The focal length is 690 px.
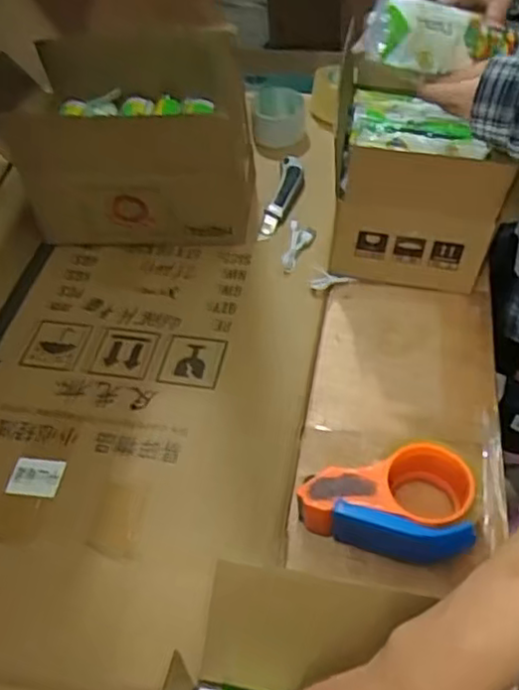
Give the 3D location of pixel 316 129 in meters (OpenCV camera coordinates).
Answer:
(0.089, -0.334, 1.064)

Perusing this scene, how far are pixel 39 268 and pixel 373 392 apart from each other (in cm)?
47.1

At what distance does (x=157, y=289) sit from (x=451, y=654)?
607mm

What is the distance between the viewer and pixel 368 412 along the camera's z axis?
73.6 cm

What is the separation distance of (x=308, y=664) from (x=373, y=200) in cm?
48.7

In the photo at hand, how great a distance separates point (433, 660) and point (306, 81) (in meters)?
1.007

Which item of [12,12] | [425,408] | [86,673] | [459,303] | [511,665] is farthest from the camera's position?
[12,12]

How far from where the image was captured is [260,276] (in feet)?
2.818

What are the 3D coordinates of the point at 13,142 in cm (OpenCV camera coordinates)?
(-28.1, -23.2, 78.6)

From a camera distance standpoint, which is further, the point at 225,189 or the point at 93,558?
the point at 225,189

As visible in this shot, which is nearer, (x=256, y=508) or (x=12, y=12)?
(x=256, y=508)

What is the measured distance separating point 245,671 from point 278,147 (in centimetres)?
78.6

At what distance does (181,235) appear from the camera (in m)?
0.886

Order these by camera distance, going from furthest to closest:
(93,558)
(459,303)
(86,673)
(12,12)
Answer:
1. (12,12)
2. (459,303)
3. (93,558)
4. (86,673)

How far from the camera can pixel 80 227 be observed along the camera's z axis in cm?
89.2

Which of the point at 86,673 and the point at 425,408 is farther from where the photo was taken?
the point at 425,408

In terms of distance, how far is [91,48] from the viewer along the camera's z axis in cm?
89.5

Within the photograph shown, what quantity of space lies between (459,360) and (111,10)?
0.796m

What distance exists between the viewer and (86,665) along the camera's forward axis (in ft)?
1.843

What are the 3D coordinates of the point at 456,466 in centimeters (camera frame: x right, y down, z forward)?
(18.0, 11.0, 62.7)

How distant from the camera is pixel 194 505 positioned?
65.4cm

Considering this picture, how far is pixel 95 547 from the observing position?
0.635m

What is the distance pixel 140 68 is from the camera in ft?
2.987
